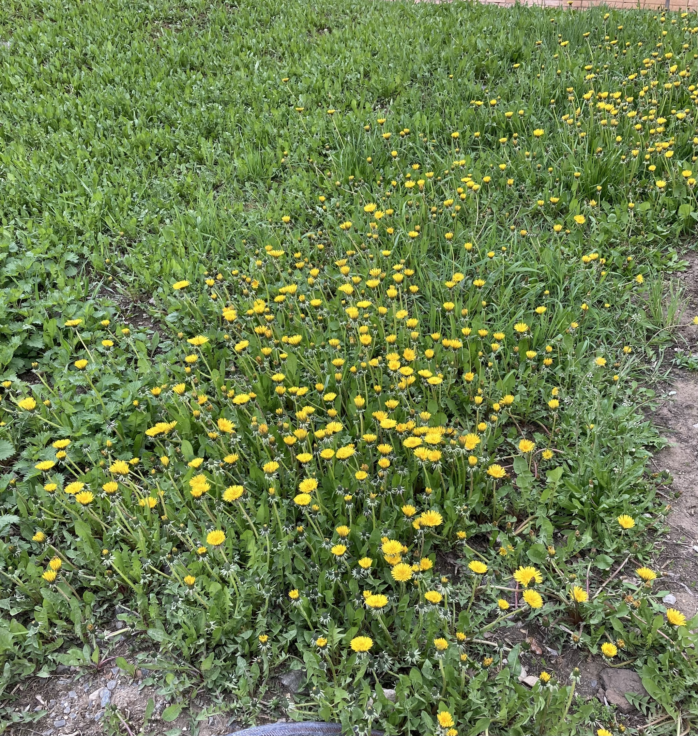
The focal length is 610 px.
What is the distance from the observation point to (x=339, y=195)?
172 inches

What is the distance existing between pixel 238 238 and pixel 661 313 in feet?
8.59

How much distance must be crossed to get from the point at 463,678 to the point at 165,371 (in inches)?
82.7

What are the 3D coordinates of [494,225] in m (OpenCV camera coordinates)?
(0.90, -0.87, 3.74)

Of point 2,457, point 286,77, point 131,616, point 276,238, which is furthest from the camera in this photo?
point 286,77

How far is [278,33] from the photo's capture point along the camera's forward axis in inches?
281

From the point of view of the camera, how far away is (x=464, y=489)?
2570 mm

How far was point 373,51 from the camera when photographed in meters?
6.53

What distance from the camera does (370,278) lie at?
346 cm

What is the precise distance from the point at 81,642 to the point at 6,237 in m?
2.95

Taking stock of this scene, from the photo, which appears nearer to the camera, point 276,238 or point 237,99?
point 276,238

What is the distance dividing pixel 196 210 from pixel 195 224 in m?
0.21

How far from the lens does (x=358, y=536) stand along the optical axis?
2305 mm

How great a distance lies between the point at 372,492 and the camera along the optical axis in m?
2.36

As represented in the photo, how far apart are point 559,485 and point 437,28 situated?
5986 mm

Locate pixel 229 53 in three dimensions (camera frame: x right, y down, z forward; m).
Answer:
(-1.33, -3.51, 6.79)

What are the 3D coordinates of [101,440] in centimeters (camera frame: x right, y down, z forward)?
(-119, 35, 292)

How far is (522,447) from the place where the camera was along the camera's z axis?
2467mm

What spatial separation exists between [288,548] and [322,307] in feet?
4.87

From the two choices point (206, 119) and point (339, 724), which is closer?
point (339, 724)

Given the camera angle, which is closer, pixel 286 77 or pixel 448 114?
pixel 448 114

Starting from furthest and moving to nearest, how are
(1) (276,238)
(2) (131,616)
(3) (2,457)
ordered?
1. (1) (276,238)
2. (3) (2,457)
3. (2) (131,616)

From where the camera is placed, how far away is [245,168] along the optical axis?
15.7 ft
